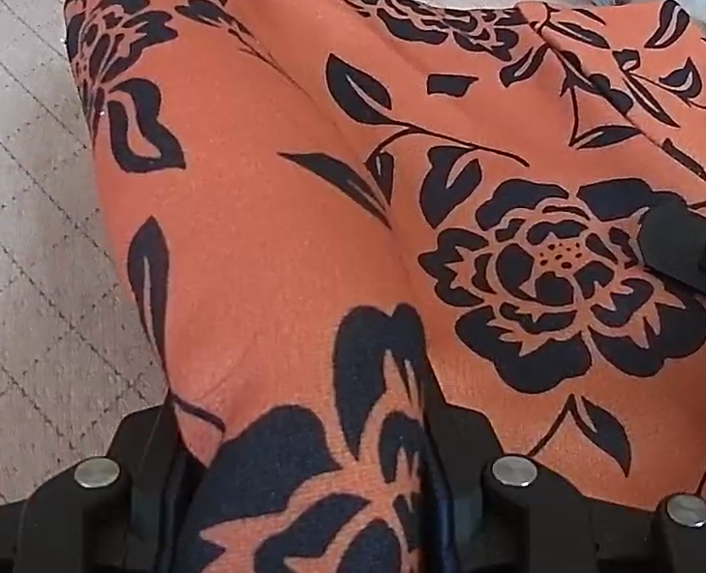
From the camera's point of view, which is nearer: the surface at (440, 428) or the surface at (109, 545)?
surface at (109, 545)
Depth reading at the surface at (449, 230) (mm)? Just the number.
170
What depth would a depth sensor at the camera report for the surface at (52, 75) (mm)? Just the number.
269
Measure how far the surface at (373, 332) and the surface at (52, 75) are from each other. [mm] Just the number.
269
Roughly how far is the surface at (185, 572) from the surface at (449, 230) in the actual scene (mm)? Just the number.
124
